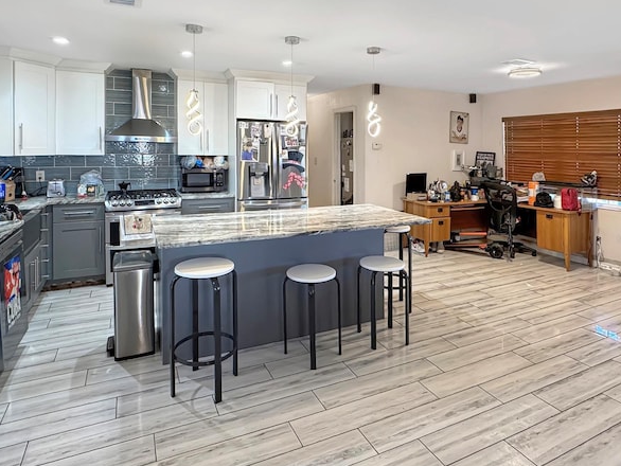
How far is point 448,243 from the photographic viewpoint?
6.89 m

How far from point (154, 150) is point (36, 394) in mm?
3540

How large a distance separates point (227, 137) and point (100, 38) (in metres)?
1.93

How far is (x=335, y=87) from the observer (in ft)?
21.5

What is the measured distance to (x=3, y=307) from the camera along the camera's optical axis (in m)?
2.93

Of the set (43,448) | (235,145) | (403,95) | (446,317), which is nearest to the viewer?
(43,448)

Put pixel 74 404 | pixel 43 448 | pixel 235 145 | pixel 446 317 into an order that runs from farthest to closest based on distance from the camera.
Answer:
pixel 235 145 → pixel 446 317 → pixel 74 404 → pixel 43 448

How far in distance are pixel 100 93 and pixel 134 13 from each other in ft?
6.98

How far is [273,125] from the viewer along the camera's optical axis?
5450 mm

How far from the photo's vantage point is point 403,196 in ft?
22.3

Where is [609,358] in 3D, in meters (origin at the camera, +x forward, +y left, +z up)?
(3.15, -2.17, -0.91)

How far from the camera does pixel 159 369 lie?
119 inches

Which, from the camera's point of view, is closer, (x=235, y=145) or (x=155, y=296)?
(x=155, y=296)

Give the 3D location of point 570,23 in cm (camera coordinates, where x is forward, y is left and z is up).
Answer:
(335, -198, 159)

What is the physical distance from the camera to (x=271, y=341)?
3.41 meters

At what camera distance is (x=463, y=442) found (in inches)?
87.9

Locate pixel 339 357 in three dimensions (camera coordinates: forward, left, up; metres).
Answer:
(3.18, -0.21, -0.90)

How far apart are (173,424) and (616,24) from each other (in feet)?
13.6

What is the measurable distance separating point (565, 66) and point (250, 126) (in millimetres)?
3608

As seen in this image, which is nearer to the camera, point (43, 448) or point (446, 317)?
point (43, 448)

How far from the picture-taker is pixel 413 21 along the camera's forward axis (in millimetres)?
3307

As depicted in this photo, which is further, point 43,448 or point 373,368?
point 373,368

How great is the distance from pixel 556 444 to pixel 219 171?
4.64 meters
